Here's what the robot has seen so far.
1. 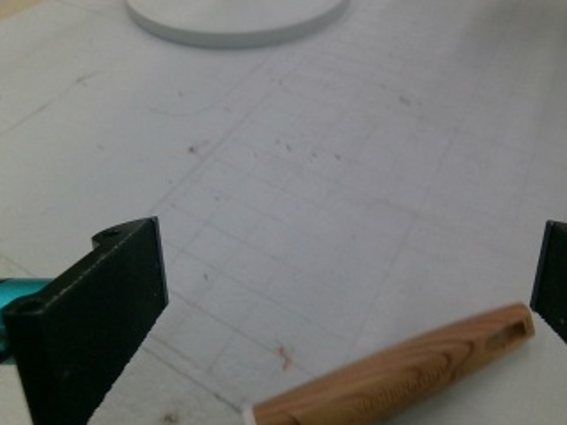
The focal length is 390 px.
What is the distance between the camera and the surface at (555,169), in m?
0.219 m
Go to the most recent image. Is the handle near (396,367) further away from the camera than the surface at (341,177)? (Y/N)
N
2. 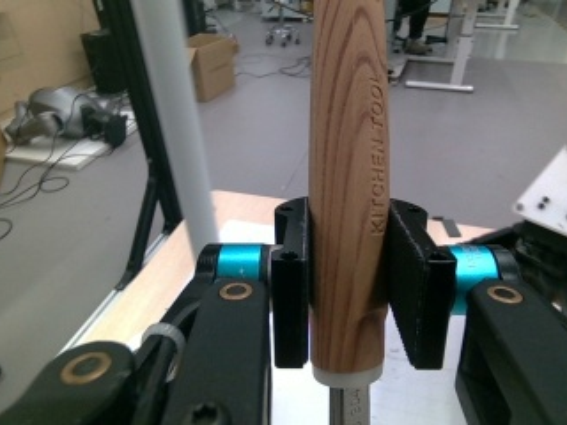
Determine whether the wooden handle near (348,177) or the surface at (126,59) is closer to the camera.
the wooden handle near (348,177)
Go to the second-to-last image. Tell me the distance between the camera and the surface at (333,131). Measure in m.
0.246 m
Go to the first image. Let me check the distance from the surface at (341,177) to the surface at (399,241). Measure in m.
0.052 m
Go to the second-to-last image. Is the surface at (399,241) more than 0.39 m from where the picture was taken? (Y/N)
N
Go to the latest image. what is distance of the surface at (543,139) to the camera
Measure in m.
2.194 m
